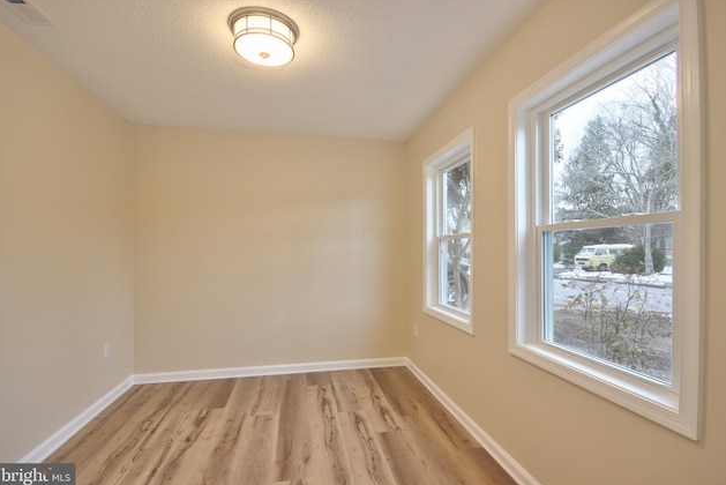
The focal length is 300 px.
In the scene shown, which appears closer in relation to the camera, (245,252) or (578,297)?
(578,297)

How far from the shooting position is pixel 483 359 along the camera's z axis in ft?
6.67

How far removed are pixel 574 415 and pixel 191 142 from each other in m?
3.68

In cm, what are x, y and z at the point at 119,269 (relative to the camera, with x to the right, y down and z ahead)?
(-221, 25, 276)

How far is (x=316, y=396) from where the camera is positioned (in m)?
2.68

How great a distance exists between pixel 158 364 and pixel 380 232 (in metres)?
2.63

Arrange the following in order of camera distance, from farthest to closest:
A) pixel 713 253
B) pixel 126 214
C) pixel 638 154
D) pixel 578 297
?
1. pixel 126 214
2. pixel 578 297
3. pixel 638 154
4. pixel 713 253

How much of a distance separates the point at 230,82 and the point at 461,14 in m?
1.65

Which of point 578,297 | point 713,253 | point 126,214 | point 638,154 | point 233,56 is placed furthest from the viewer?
point 126,214

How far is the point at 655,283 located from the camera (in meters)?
1.16

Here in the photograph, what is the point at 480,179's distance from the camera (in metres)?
2.08

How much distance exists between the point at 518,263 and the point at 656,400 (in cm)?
80

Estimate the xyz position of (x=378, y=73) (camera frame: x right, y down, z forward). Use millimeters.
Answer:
(108, -1195, 2130)

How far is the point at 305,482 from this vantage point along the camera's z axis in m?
1.68

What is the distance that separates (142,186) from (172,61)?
1.49 meters

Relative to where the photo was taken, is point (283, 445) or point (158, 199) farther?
point (158, 199)

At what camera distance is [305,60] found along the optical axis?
1993mm

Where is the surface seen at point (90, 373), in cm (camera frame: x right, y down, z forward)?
(-214, 103, 238)

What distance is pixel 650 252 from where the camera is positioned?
117cm

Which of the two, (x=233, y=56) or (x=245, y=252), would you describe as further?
(x=245, y=252)

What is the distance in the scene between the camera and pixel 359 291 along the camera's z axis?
339cm

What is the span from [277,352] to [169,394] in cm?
99

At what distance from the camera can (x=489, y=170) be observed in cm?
198
